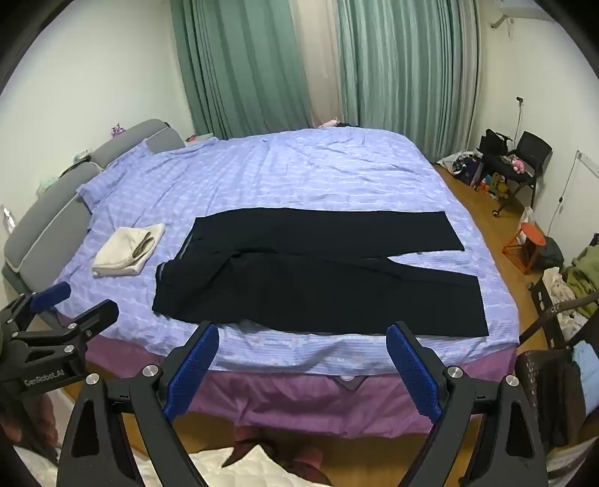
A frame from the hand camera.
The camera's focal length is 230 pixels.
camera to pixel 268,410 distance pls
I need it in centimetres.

49.7 centimetres.

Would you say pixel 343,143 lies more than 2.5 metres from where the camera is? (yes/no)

No.

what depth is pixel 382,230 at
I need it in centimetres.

68.6 centimetres.

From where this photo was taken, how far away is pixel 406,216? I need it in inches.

28.7 inches.

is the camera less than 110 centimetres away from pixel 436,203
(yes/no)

Yes.

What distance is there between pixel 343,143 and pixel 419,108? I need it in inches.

58.2 inches.

